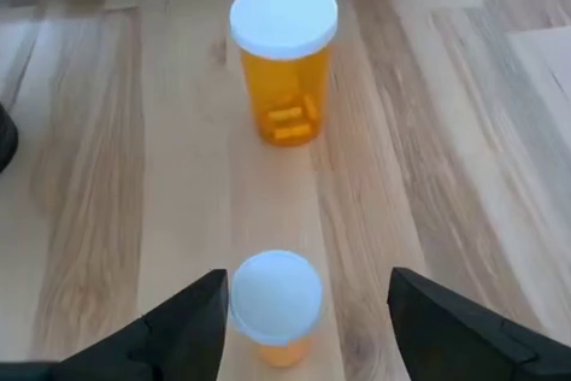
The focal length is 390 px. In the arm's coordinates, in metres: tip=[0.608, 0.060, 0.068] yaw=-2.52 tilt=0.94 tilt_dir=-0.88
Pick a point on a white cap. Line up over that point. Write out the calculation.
White cap: at (277, 305)
Going straight down, the gripper lands at: (313, 287)
Error right in the picture ≈ -0.010 m
Error up in the picture ≈ -0.005 m
Picture right, in the arm's axes = (cos(yaw), sin(yaw)) = (cos(-2.52), sin(-2.52)) = (-0.813, -0.582)
Picture up, in the arm's axes = (-sin(yaw), cos(yaw)) = (0.582, -0.813)
Move = error right × picture right + error up × picture up = -0.010 × (-0.813, -0.582) + (-0.005) × (0.582, -0.813) = (0.005, 0.010) m
Goal = tip + move = (0.608, 0.060) + (0.005, 0.010) = (0.613, 0.070) m
Distance to move = √(0.005² + 0.010²) = 0.011 m
Lined up already (within 0.02 m)? 0.011 < 0.02, so yes
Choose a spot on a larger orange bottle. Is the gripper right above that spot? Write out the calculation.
Larger orange bottle: at (284, 66)
Going straight down, the gripper lands at: (313, 287)
Error right in the picture ≈ -0.006 m
Error up in the picture ≈ 0.099 m
Picture right, in the arm's axes = (cos(yaw), sin(yaw)) = (cos(-2.52), sin(-2.52)) = (-0.813, -0.582)
Picture up, in the arm's axes = (-sin(yaw), cos(yaw)) = (0.582, -0.813)
Move = error right × picture right + error up × picture up = -0.006 × (-0.813, -0.582) + 0.099 × (0.582, -0.813) = (0.062, -0.077) m
Goal = tip + move = (0.608, 0.060) + (0.062, -0.077) = (0.670, -0.017) m
Distance to move = √(0.062² + (-0.077)²) = 0.099 m
Lined up (within 0.02 m)? 0.099 ≥ 0.02, so no
